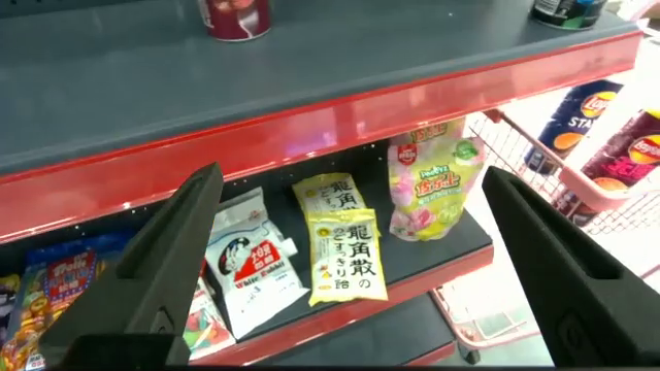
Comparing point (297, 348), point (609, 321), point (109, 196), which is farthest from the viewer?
point (297, 348)

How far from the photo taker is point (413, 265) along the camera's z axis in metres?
0.631

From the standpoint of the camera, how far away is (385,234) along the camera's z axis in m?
0.675

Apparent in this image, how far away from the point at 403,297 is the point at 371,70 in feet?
1.533

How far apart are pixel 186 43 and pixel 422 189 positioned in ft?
1.390

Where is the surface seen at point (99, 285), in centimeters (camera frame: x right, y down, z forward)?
(-5.1, 2.1, 7.5)

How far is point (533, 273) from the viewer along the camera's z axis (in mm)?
98

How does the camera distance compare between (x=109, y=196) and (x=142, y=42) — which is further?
(x=142, y=42)

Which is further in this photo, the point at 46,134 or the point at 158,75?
the point at 158,75

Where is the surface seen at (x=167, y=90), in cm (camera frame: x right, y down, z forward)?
(-12.9, -8.2, 27.0)

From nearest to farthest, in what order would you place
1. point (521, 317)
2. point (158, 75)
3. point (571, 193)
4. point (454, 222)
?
point (158, 75) < point (571, 193) < point (454, 222) < point (521, 317)

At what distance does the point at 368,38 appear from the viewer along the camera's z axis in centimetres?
32.6

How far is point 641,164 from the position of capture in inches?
18.80

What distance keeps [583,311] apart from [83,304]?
0.363 feet

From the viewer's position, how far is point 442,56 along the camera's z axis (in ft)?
0.959

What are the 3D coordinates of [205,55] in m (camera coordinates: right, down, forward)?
(-0.115, -0.128, 0.314)

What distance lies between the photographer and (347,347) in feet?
3.016

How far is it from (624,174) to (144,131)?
0.620 meters

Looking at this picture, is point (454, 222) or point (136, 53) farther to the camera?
point (454, 222)

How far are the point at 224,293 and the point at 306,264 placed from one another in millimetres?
151

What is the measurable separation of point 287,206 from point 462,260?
36.6 centimetres

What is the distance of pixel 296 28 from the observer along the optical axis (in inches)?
13.88

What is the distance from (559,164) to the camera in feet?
1.693
